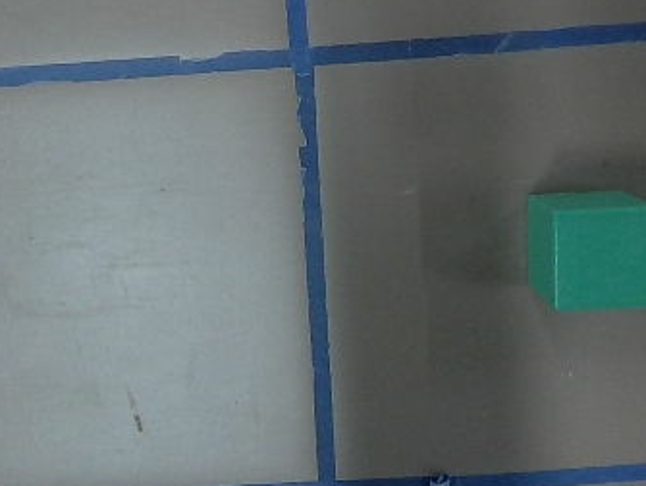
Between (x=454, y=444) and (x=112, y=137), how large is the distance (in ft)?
0.820

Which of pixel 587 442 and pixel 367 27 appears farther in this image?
pixel 587 442

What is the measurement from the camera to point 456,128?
1.530 feet

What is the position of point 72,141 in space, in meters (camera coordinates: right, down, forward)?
(-0.132, -0.053, 0.460)

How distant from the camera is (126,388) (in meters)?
0.491

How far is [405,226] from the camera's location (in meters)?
0.477

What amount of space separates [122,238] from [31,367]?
9.0 cm

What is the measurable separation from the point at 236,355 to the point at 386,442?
0.316 ft

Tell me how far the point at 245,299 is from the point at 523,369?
0.508 feet

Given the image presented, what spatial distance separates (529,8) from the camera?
45.4 cm

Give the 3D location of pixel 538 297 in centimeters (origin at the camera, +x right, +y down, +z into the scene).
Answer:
(11.5, 2.9, 48.8)

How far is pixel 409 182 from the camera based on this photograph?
18.56 inches

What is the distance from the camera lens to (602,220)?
17.07 inches

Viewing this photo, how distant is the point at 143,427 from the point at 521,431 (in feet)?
0.682

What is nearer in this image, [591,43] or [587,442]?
[591,43]

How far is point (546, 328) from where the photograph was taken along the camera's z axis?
19.38 inches

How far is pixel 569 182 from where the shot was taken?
47.5 centimetres

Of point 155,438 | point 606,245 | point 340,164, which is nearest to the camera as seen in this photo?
point 606,245

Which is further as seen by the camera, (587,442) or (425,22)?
(587,442)

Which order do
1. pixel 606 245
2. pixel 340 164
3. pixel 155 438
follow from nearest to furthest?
1. pixel 606 245
2. pixel 340 164
3. pixel 155 438

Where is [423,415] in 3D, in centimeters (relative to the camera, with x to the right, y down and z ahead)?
(5.4, 9.4, 50.1)

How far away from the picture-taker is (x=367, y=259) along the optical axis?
48.0cm

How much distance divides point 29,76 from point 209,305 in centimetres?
15.4
